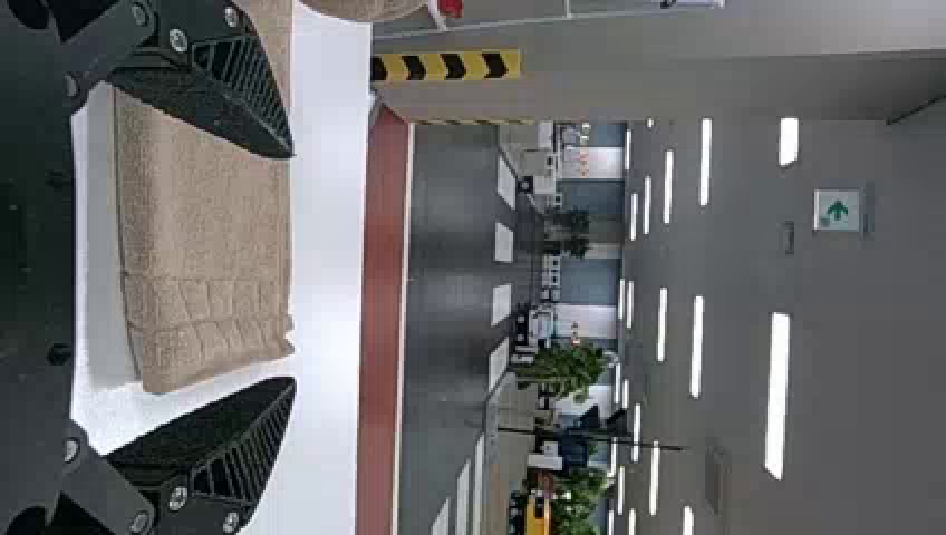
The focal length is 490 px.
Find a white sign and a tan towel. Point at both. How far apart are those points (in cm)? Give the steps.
White sign: at (835, 201), depth ≈ 268.7 cm
Tan towel: at (201, 192), depth ≈ 32.5 cm
Difference across the image ≈ 219.9 cm
Depth difference = 268.7 − 32.5 = 236.2 cm
Straight-line distance = √(difference across the image² + depth difference²) = √(219.9² + 236.2²) = 322.7 cm
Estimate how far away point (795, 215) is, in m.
3.587
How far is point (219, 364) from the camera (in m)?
0.329
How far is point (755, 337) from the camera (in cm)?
426.1
